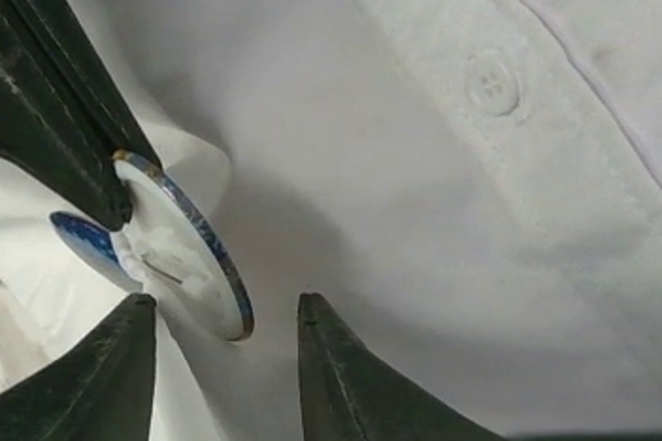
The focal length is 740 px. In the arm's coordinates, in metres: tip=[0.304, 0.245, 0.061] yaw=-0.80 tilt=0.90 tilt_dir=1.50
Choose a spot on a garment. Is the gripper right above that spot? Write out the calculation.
Garment: at (479, 38)
Going straight down, the gripper lands at: (225, 311)
Offset right in the image ~ 0.036 m
Offset up in the image ~ 0.053 m
Image right, in the arm's axes = (cos(yaw), sin(yaw)) = (cos(-0.80), sin(-0.80)) = (0.697, -0.717)
Image up, in the arm's axes = (-sin(yaw), cos(yaw)) = (0.717, 0.697)
Move = offset right * image right + offset up * image up = 0.036 * (0.697, -0.717) + 0.053 * (0.717, 0.697) = (0.063, 0.011) m
Target = tip + move = (0.304, 0.245) + (0.063, 0.011) = (0.367, 0.256) m
Distance to move = sqrt(0.063**2 + 0.011**2) = 0.064 m
Lined up (within 0.02 m)? 0.064 >= 0.02, so no
